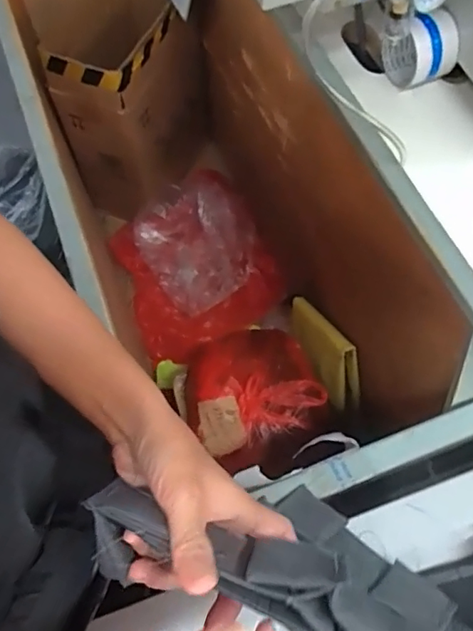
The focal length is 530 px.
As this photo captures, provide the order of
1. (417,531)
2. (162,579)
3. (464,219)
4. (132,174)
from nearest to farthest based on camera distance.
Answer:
1. (162,579)
2. (417,531)
3. (464,219)
4. (132,174)

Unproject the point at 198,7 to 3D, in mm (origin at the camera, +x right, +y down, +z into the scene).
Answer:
(-93, -747, 1258)

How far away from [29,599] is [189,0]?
1.320m

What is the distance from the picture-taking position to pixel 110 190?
1.477 meters

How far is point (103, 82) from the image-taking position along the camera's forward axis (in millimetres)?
1081

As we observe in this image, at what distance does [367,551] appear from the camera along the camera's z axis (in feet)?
1.511

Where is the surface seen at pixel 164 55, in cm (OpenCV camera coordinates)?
(-17.0, -60.9, 121.4)

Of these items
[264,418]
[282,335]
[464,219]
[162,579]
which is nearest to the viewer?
[162,579]

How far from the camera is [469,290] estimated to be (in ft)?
1.907

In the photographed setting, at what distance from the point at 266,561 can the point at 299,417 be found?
698mm

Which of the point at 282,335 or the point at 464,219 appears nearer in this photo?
the point at 464,219

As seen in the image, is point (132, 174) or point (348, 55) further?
point (132, 174)

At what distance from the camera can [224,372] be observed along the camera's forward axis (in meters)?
1.003

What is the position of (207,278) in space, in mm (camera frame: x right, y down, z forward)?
(-81, -102, 1449)

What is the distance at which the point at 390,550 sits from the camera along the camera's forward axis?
470 mm

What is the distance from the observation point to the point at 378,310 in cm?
95.3

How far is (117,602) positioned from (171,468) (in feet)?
0.826

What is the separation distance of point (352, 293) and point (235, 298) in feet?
1.551

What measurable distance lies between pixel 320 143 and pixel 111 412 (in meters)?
0.656

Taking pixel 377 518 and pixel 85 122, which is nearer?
pixel 377 518

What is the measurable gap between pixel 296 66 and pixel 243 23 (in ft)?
1.090

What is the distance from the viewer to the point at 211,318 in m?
1.414

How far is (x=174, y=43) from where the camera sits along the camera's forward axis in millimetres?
1238
